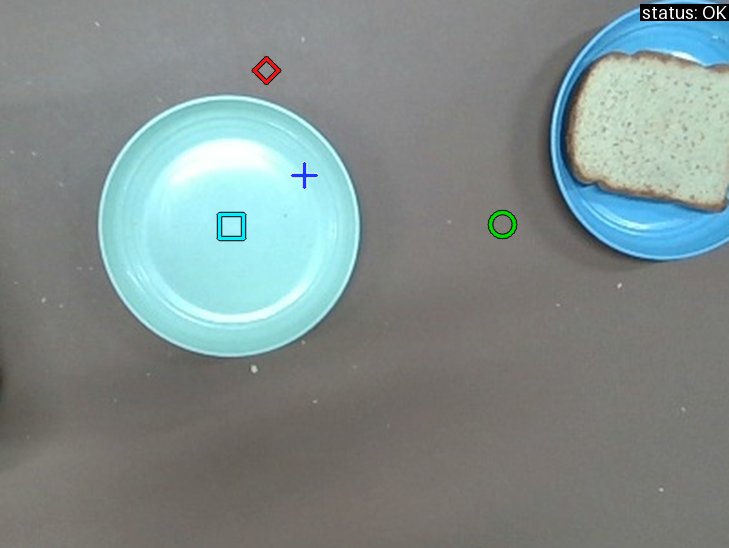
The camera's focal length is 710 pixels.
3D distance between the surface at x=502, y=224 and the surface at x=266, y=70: 226 mm
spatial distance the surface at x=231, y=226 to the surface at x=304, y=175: 69 mm
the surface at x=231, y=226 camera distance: 550 mm
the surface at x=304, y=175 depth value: 549 mm
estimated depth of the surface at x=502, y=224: 591 mm
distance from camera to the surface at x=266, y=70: 545 mm
